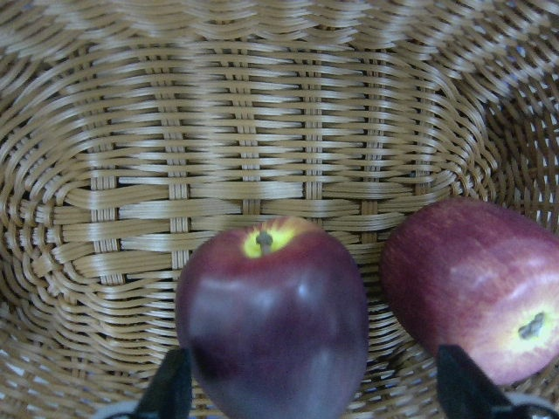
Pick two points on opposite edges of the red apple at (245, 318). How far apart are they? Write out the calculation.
Actual span ≈ 7.3 cm
Edge pixels: (175, 318), (367, 318)
Span in the image = 367 - 175 = 192 px
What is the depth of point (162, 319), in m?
0.21
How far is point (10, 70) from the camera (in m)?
0.16
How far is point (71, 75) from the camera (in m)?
0.17
